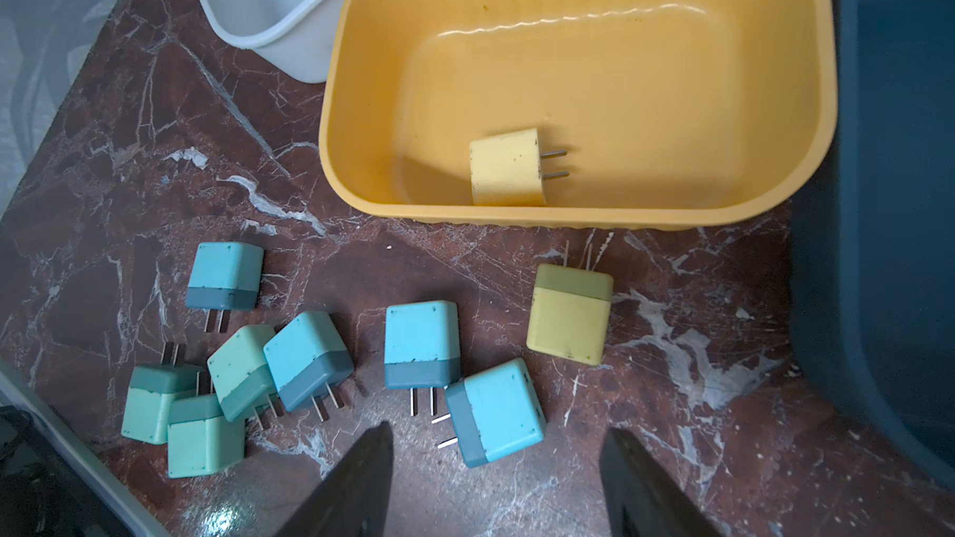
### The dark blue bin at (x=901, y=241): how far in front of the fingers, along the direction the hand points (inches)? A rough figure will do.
Close to 4 inches.

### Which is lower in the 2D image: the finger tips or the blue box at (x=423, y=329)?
In the 2D image, the finger tips appear lower than the blue box at (x=423, y=329).

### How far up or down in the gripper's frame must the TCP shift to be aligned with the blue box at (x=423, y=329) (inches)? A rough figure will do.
The up/down move of the end effector in its own frame that lines it up with the blue box at (x=423, y=329) is 2 inches down.

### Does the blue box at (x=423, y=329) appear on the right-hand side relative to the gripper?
no

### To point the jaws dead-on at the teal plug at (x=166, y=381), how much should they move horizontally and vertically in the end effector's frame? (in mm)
Move the gripper 231 millimetres to the left and 106 millimetres down.

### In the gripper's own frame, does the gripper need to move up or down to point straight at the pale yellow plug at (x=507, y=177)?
Go up.

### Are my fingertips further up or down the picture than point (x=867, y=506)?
The fingertips are further up in the picture.

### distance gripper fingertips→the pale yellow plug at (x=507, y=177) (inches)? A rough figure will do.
6 inches away.

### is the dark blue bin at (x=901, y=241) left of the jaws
no

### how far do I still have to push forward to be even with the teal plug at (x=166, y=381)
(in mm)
Estimated 117 millimetres.

